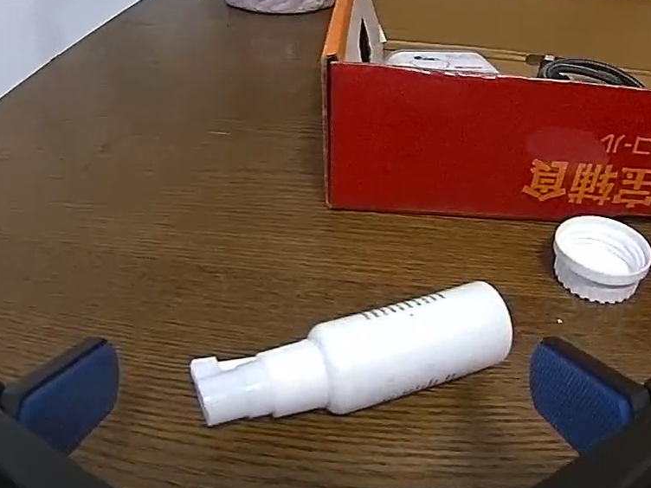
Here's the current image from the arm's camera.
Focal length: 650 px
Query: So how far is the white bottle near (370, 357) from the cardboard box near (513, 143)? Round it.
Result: roughly 12 cm
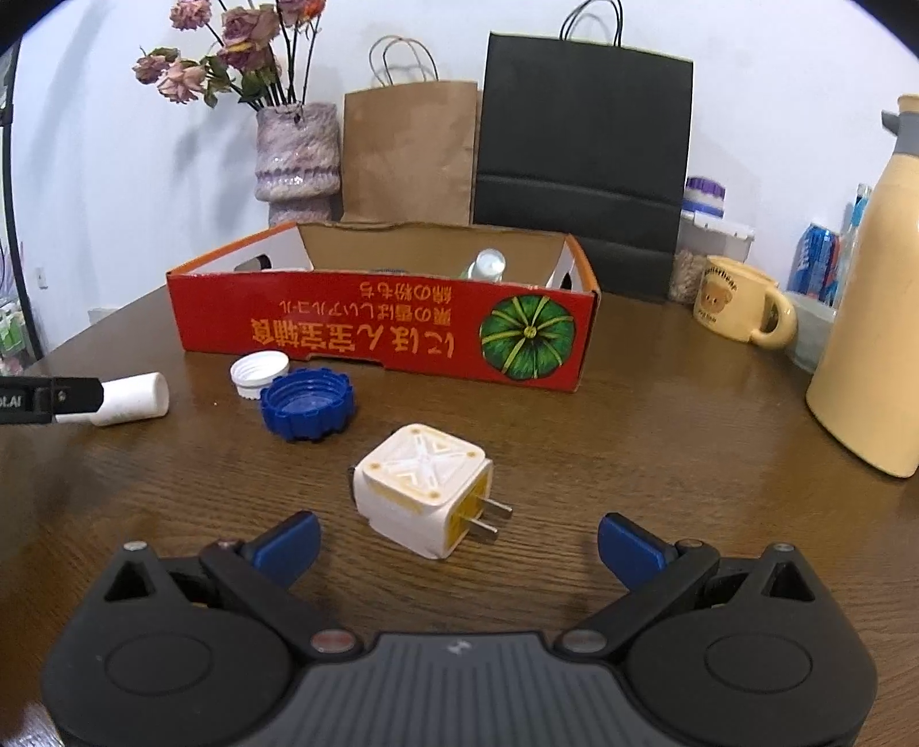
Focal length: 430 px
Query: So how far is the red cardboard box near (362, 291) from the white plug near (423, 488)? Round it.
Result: roughly 15 cm
